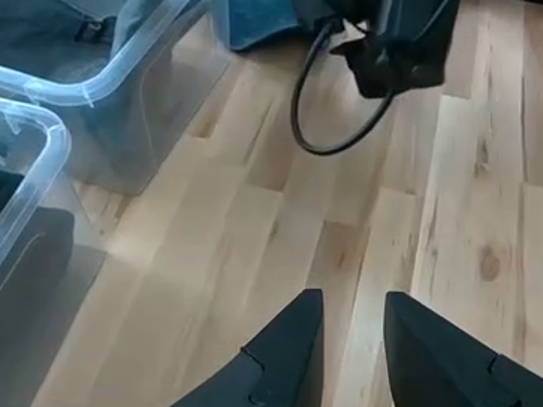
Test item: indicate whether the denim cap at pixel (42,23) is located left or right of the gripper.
left

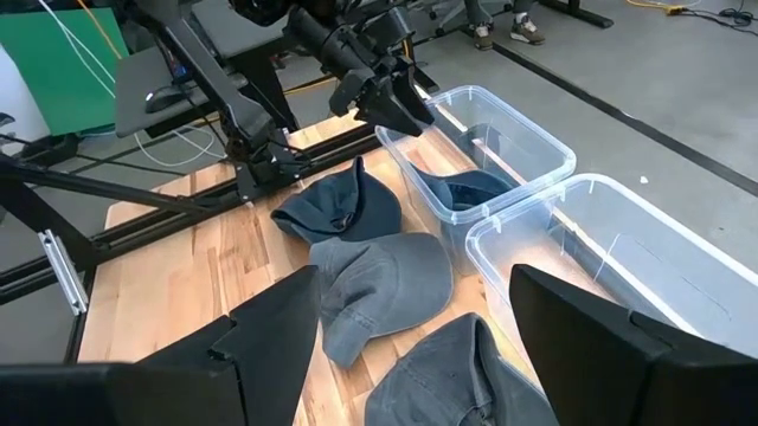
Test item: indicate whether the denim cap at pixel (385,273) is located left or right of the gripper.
left

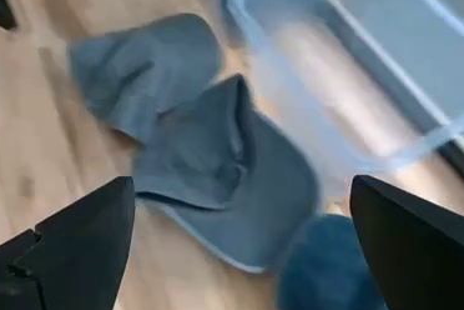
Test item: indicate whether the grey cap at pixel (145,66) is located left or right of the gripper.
left

